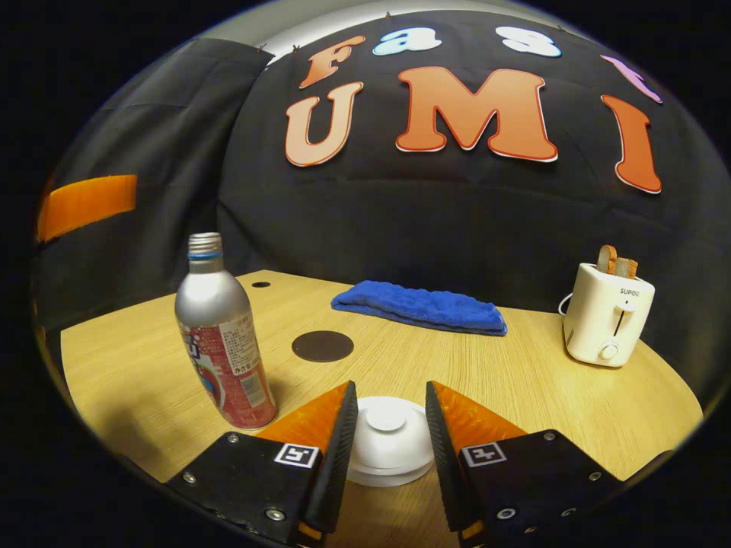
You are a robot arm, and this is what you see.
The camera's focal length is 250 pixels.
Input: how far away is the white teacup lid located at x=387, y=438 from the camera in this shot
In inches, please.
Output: 4 in
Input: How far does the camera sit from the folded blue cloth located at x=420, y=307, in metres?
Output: 0.47 m
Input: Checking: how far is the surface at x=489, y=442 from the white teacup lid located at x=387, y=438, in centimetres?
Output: 7 cm
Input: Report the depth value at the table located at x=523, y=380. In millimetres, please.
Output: 242 mm
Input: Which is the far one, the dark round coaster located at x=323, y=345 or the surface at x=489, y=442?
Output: the dark round coaster located at x=323, y=345
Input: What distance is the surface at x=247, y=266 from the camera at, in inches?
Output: 35 in
